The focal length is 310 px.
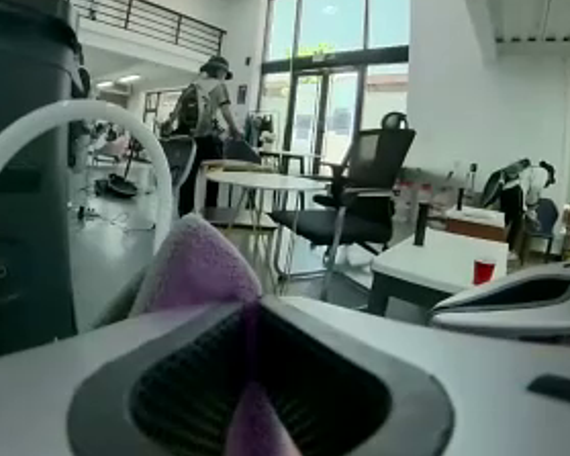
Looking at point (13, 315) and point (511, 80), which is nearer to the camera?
point (13, 315)

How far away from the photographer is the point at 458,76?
144.60 inches

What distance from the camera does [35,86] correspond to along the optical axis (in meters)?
0.381

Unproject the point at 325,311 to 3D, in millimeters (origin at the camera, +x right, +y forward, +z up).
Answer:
(14, 106, -28)

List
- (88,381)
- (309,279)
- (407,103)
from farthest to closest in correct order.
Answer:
(407,103) → (309,279) → (88,381)

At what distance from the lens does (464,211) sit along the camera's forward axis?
2304 mm

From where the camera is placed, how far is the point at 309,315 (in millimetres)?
102

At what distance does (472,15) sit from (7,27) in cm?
369.8

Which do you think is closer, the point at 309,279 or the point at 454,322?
the point at 454,322

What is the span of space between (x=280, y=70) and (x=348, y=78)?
1547 millimetres

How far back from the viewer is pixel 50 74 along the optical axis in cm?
39.9

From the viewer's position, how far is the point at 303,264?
2.253m

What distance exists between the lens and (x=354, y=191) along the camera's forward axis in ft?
4.580

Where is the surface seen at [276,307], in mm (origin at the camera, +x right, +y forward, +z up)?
(-3, 109, -27)

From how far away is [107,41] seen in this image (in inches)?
167.60

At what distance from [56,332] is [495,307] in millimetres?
712

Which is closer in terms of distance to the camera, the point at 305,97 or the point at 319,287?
the point at 319,287

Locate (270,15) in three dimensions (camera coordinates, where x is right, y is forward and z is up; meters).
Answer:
(-0.204, 5.543, 4.480)

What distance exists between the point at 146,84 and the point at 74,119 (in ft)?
21.893

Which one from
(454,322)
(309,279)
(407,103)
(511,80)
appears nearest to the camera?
(454,322)

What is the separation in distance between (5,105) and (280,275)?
66.87 inches

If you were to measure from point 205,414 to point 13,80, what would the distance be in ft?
1.819

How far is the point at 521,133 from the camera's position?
343.6 cm
